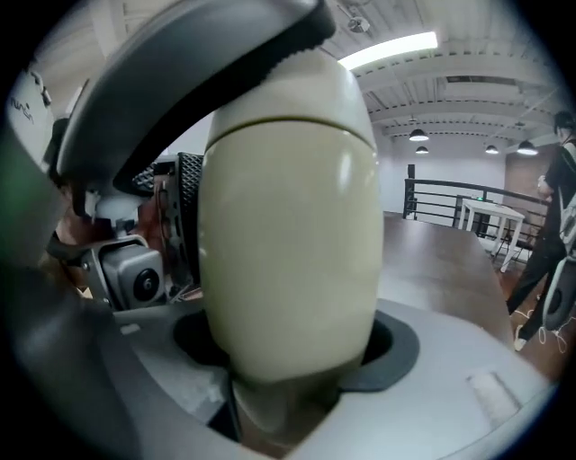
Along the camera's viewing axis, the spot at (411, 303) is 10 in out.
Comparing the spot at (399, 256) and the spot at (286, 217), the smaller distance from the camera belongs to the spot at (286, 217).
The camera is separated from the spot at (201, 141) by 43 in.
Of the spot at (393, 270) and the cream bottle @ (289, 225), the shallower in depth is the cream bottle @ (289, 225).
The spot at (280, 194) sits 2 in from the camera.
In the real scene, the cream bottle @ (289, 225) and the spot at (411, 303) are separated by 16 in, point to point.
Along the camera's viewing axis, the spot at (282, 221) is 2 in out.
